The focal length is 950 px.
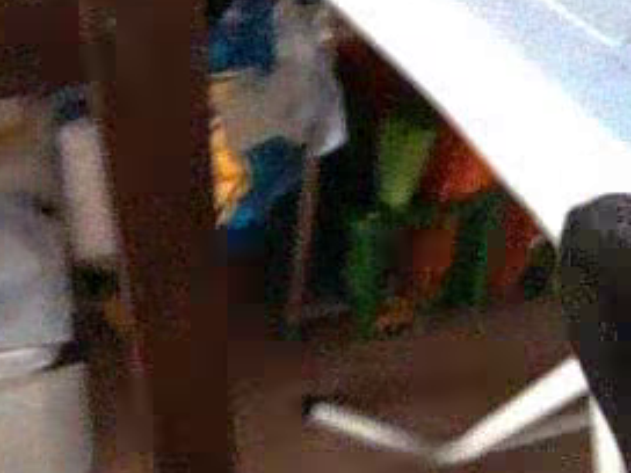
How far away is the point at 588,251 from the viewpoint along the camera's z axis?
0.326 feet

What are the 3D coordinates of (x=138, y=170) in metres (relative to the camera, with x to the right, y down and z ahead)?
(-0.100, -0.037, 0.516)

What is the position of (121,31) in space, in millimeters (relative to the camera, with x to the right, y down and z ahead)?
(-97, -102, 456)

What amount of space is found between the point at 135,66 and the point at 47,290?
460 mm

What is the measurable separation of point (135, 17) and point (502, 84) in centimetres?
22.1

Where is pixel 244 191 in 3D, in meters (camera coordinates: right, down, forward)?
(-0.067, -0.042, 0.862)

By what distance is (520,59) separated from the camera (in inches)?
11.64

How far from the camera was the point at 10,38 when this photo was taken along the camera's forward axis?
1.470 feet

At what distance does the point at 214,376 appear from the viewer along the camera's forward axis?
650mm

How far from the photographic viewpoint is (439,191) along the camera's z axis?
1043 mm

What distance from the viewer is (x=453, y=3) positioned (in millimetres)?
329

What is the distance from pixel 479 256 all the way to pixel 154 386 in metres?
0.58

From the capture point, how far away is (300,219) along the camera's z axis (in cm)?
104.9

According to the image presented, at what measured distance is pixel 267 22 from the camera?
2.739 ft

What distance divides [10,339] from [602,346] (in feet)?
2.68

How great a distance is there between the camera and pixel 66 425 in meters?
0.95

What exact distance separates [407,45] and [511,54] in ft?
0.22

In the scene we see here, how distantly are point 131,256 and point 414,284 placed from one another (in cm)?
61.3
